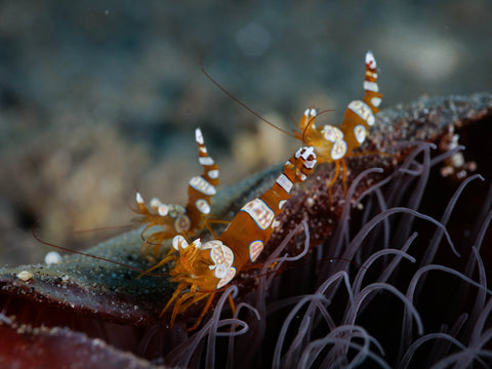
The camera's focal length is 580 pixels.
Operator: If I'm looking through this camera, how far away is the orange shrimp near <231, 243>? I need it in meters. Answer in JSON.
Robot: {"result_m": 0.044}
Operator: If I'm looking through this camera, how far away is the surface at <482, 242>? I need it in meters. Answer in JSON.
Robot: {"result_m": 0.046}
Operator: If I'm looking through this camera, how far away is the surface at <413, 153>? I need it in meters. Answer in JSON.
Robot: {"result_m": 0.048}
